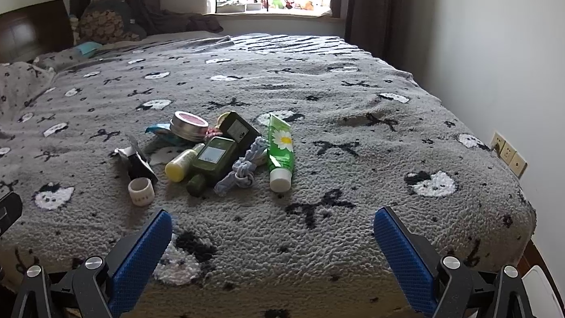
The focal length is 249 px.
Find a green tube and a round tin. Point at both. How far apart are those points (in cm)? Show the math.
Green tube: at (281, 151), depth ≈ 37.6 cm
Round tin: at (189, 126), depth ≈ 39.2 cm
Difference in the image plane ≈ 15.4 cm
Depth difference = 39.2 − 37.6 = 1.6 cm
Straight-line distance = √(difference in the image plane² + depth difference²) = √(15.4² + 1.6²) = 15.5 cm
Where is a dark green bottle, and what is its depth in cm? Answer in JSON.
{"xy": [211, 164], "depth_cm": 33.7}
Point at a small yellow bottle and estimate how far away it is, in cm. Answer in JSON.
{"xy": [183, 162], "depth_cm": 33.8}
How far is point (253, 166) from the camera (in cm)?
34.1
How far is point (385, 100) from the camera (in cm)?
58.0
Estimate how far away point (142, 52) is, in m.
1.118
